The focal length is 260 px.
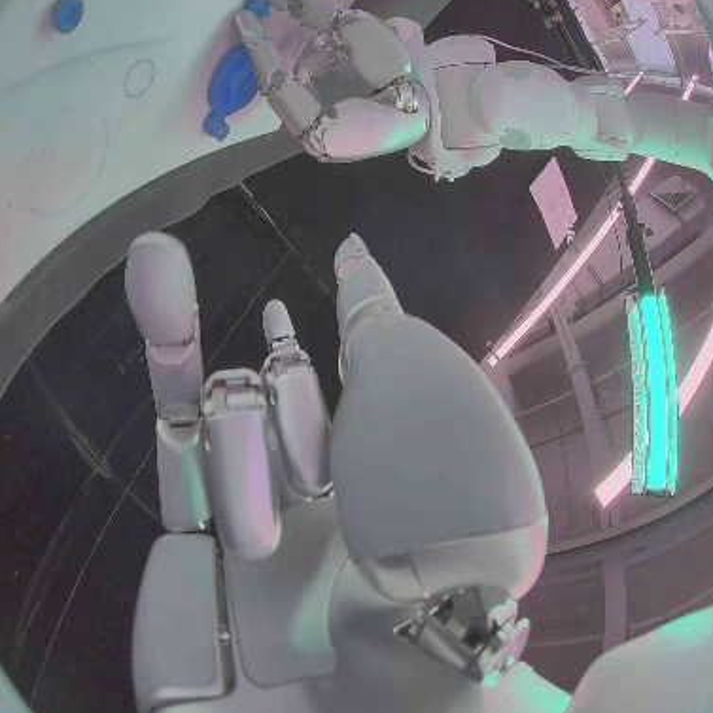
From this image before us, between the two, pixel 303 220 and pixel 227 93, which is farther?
pixel 303 220

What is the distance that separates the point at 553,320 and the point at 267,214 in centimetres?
272.8

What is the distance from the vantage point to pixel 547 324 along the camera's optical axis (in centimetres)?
237.5

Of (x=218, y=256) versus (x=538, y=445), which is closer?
(x=218, y=256)

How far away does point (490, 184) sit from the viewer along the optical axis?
32.86 inches

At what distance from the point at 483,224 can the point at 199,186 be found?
992 mm

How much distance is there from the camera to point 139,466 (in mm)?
503

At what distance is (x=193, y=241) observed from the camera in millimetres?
681

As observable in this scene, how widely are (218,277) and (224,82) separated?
2.231 ft

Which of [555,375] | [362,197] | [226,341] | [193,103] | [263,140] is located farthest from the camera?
[555,375]

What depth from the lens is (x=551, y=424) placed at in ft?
6.964

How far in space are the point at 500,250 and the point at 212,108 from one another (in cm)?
108.1

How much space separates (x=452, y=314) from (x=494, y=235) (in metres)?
0.327

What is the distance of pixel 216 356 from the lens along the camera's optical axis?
2.303ft

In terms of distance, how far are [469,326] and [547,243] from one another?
0.486 metres

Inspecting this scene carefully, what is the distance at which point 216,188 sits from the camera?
288 millimetres

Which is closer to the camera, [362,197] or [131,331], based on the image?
[131,331]

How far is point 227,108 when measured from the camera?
6.64 inches

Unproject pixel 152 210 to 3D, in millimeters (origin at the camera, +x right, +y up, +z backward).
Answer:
(-211, 118, -195)

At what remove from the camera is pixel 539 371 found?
2341mm

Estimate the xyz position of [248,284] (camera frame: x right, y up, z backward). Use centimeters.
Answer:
(-37.1, 19.6, -81.5)

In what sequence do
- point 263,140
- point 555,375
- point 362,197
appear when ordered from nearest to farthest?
1. point 263,140
2. point 362,197
3. point 555,375

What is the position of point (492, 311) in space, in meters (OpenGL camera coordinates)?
(0.611, 0.159, -1.041)
